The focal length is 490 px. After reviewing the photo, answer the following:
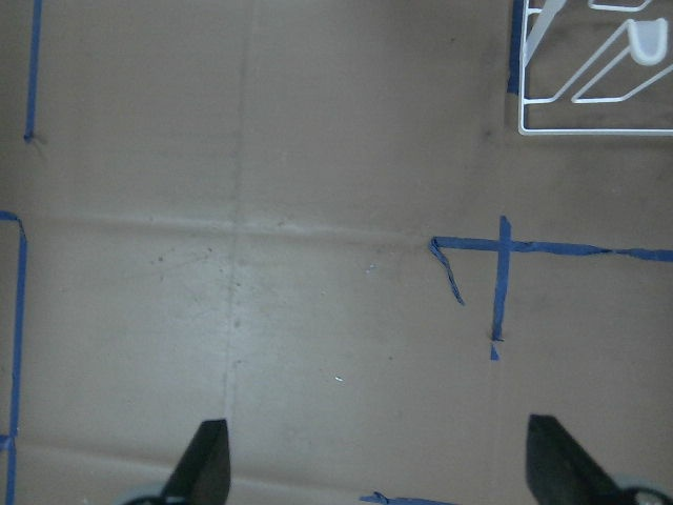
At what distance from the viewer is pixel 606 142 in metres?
0.421

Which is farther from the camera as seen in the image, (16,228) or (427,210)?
(16,228)

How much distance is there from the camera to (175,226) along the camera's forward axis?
0.490 meters

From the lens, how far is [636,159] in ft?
1.368

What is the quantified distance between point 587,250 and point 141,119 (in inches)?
17.42

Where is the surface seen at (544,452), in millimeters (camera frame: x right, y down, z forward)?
(56, 54, 132)

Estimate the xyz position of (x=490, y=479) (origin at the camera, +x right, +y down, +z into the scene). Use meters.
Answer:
(0.136, 0.204, 0.439)

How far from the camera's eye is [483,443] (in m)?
0.440

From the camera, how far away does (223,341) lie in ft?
1.581

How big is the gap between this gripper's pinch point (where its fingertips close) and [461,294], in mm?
300

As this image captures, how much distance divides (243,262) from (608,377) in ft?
1.132

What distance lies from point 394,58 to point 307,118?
0.097 m

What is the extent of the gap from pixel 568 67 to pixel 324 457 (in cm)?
41.7

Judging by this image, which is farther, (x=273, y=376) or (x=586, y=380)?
(x=273, y=376)

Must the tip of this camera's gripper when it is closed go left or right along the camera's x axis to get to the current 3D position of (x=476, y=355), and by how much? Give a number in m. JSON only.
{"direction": "right", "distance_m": 0.113}

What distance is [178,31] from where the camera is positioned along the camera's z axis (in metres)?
0.488

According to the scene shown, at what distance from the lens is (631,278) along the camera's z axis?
418 mm

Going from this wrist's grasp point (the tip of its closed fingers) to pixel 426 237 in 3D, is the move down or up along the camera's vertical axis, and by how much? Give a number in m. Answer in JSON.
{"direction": "up", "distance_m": 0.072}

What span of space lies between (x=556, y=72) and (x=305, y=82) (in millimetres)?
226

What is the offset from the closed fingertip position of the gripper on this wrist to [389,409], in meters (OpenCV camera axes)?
(0.035, 0.088, 0.294)

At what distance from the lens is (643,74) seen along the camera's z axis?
414 millimetres

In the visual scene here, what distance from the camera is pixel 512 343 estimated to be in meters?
0.435

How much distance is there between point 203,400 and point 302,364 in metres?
0.109

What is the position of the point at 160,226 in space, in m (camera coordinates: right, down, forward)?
(-0.180, -0.026, 0.493)

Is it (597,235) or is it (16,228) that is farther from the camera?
(16,228)
